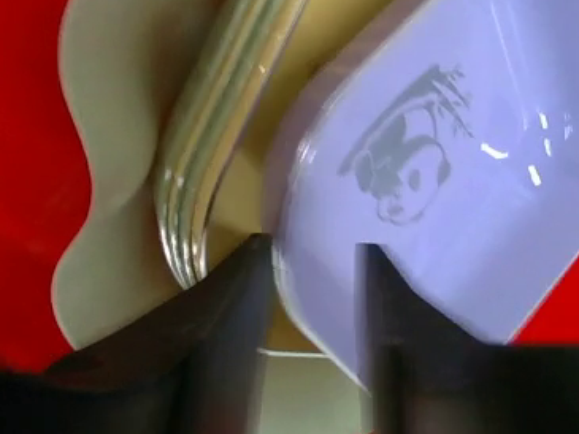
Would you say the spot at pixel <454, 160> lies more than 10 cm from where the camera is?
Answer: yes
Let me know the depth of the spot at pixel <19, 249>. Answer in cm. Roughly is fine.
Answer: 21 cm
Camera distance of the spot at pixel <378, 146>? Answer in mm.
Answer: 177 mm
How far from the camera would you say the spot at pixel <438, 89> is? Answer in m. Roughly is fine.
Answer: 0.18 m
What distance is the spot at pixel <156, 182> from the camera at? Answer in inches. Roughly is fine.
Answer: 7 in
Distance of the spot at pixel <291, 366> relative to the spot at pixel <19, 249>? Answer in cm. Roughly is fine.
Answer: 10 cm
